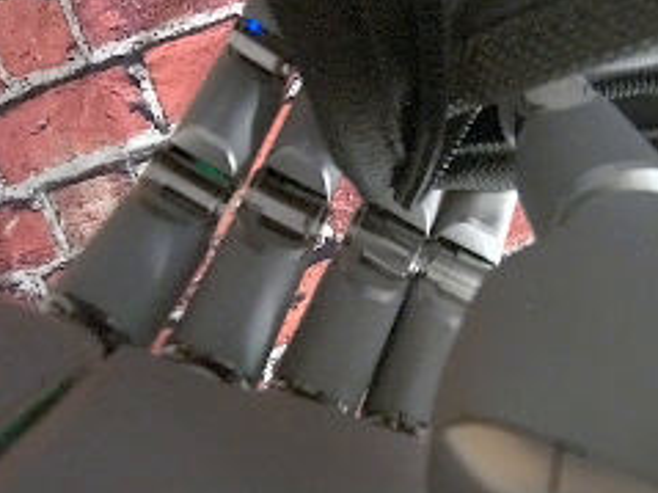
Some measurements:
depth reading for the point at <86, 232> ... 567 millimeters
the point at <34, 263> observed depth ... 595 millimeters
the point at <17, 108> camera range ... 542 millimeters
